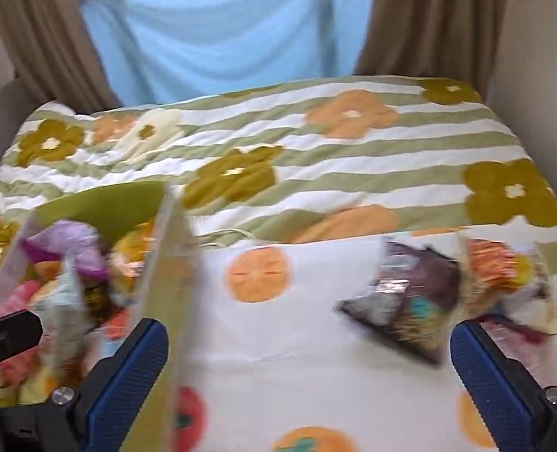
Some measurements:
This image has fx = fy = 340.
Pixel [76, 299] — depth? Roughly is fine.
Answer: 308 millimeters
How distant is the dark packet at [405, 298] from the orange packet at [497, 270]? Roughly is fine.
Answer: 97 millimeters
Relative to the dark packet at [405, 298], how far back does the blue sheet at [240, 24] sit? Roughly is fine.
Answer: 954 millimeters
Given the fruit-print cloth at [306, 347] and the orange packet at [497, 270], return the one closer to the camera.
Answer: the orange packet
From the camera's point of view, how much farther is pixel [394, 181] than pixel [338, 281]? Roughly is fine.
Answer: 370 millimeters
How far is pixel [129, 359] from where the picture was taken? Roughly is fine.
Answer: 88 millimeters
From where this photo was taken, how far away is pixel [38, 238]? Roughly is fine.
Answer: 342 millimeters
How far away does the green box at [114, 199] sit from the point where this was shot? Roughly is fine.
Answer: 403 millimeters
